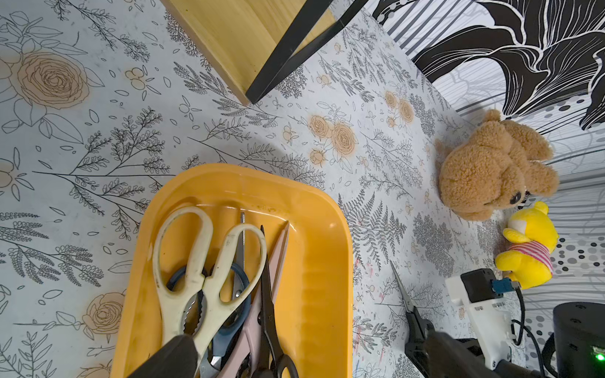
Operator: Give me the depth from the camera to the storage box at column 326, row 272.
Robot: The camera is 23.7 centimetres from the storage box at column 326, row 272.
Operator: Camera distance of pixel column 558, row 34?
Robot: Somewhere near 41.2 centimetres.
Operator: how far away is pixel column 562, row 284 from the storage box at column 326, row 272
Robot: Straight line: 73.0 centimetres.
